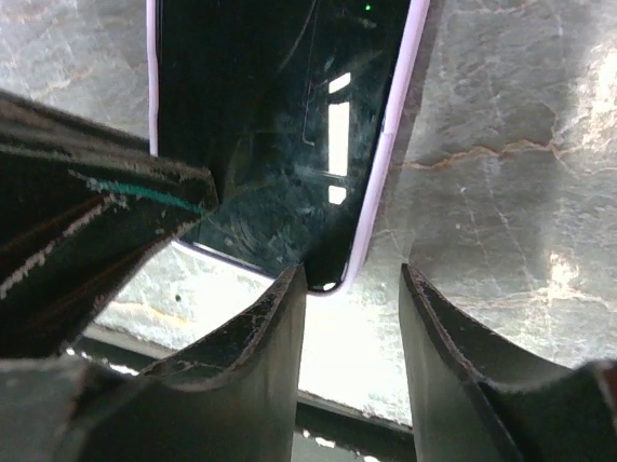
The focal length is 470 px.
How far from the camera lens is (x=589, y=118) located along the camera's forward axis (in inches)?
4.32

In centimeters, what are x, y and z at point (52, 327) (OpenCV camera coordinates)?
(-6.1, 2.3, 11.9)

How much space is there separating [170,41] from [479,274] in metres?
0.114

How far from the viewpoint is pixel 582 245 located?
123 millimetres

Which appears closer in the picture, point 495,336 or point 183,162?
point 495,336

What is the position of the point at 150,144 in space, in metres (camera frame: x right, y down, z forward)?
(-0.050, -0.028, 0.155)

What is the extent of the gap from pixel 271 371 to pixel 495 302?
8.4 centimetres

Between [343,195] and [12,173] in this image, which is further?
[343,195]

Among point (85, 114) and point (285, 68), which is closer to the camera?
point (285, 68)

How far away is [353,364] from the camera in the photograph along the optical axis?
176 mm

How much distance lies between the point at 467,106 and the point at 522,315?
67 millimetres

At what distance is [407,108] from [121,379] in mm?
107

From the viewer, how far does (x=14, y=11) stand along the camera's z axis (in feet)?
0.562

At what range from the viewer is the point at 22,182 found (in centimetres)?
10.4

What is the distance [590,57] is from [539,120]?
0.018 metres

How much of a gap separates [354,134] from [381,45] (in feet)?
0.078

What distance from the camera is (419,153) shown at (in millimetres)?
132

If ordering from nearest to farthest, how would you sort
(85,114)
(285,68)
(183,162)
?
(285,68) < (183,162) < (85,114)

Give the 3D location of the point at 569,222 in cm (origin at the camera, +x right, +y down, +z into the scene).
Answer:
(7.3, -0.2, 12.2)

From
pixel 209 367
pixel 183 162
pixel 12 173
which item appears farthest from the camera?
pixel 183 162

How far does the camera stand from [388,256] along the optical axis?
150 mm

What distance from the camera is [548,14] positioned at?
0.104 metres

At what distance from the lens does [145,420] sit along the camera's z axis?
4.6cm
